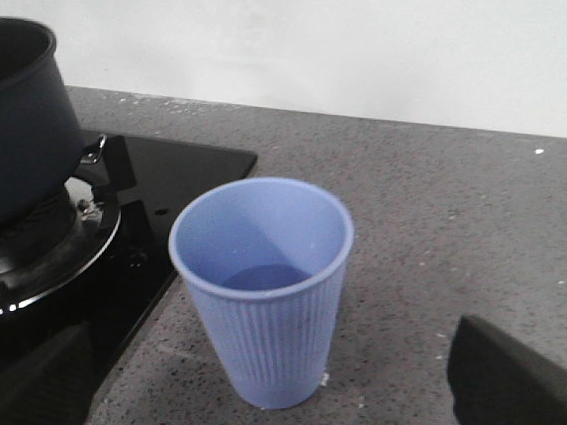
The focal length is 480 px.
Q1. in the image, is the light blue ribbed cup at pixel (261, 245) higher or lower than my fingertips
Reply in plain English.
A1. The light blue ribbed cup at pixel (261, 245) is higher in the image.

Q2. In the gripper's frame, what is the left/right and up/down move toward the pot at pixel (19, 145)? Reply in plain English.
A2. To face the pot at pixel (19, 145) head-on, the hand should translate 14.9 centimeters left and 1.3 centimeters up.

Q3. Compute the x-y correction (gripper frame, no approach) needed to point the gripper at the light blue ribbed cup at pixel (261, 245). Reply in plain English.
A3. Aligning the claw with the light blue ribbed cup at pixel (261, 245) in the gripper frame takes 0.6 centimeters left and 3.1 centimeters down.

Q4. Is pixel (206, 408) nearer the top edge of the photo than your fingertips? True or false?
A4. False.

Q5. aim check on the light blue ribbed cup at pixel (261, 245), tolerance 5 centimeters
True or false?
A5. True.

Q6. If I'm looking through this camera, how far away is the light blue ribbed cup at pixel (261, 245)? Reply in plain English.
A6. The light blue ribbed cup at pixel (261, 245) sits 26.1 centimeters from the camera.

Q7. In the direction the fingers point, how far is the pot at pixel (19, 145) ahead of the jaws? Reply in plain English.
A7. Along the tool axis, the pot at pixel (19, 145) sits beyond the tool tip by 19.0 centimeters.

